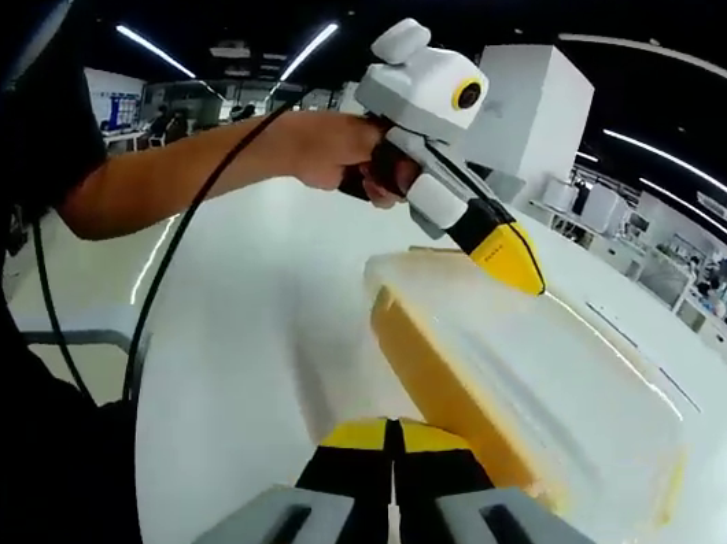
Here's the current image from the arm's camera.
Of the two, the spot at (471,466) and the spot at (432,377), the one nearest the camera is the spot at (471,466).
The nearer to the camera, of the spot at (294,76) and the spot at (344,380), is the spot at (344,380).
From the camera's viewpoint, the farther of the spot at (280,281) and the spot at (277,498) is the spot at (280,281).
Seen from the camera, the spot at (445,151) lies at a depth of 0.198 m.
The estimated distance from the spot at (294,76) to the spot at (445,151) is 6.370 m.
